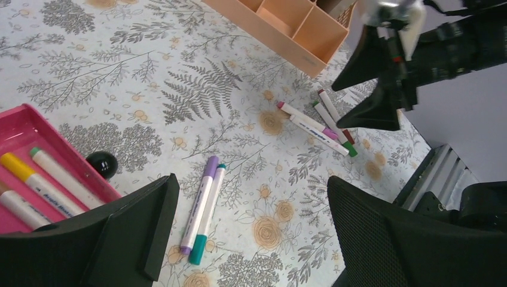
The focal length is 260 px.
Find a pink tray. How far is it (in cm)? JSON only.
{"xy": [27, 131], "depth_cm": 25.1}
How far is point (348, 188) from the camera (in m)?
0.117
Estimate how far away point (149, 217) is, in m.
0.109
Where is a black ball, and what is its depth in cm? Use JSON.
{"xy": [101, 159], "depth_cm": 25.2}
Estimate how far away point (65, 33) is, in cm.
32.8
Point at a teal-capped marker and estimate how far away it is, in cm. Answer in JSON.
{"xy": [203, 232], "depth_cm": 28.7}
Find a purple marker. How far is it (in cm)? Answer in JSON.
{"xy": [198, 209], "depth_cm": 29.6}
